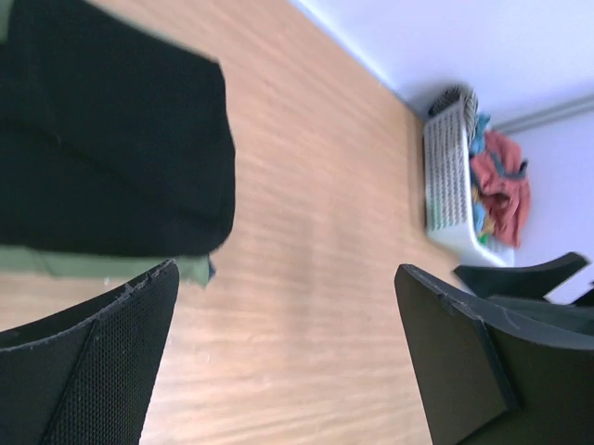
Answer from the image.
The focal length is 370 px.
Input: Camera-wise, point column 266, row 31 or point column 105, row 149, which is closer?
Output: point column 105, row 149
Input: I'd like the distance from the camera to point column 549, row 201. Measure in centimeters. A rough figure will do.
Output: 80 centimeters
Input: How far into the scene is point column 507, row 260, counting from the camera (centimeters)? A rough figure will do.
Output: 81 centimeters
Input: Camera distance of point column 78, row 181 (centimeters)? A rough figure will do.
Output: 24 centimeters
Input: Now find how far point column 266, row 31 is from point column 348, row 238. Measure in centimeters. A rough figure will do.
Output: 31 centimeters
Input: Please report the distance between the lens and point column 497, row 39. Measure in centimeters. A rough figure will do.
Output: 62 centimeters
Input: Taking 70 centimeters as the threshold, is point column 348, row 238 beyond it from the camera? Yes or no?
Output: no
